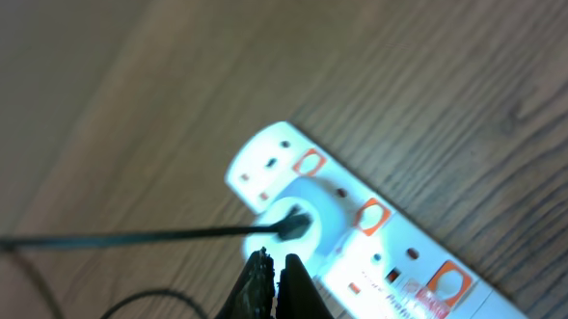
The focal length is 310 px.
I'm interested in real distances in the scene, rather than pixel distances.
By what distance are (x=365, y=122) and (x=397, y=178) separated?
47 millimetres

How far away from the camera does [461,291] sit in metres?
0.17

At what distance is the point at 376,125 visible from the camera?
0.753ft

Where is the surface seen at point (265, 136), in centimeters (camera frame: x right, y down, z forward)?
(-1.4, -1.8, 24.3)

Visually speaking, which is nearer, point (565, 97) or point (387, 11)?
point (565, 97)

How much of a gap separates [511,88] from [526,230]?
87 mm

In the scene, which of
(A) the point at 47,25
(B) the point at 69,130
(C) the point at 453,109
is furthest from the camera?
(B) the point at 69,130

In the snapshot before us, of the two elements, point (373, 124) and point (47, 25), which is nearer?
point (373, 124)

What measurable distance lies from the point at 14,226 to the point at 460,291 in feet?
1.79

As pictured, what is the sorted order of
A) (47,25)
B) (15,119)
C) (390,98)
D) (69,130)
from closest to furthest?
1. (390,98)
2. (47,25)
3. (15,119)
4. (69,130)

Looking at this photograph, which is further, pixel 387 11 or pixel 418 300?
pixel 387 11

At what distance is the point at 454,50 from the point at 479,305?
0.16m

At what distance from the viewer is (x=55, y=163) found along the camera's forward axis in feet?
1.37

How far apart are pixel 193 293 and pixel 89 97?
0.921 feet

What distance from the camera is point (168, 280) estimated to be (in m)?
0.30

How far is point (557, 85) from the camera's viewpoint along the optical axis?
7.22 inches

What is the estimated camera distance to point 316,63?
258mm

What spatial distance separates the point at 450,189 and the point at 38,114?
438 millimetres

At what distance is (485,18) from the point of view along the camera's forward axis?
0.20 meters

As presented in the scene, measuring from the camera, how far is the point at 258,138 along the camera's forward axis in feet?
0.80

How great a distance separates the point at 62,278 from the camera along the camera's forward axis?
377 millimetres

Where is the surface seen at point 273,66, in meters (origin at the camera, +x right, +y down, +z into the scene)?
(-0.009, -0.083, 0.277)

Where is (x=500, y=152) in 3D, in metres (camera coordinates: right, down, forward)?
(0.134, -0.004, 0.192)
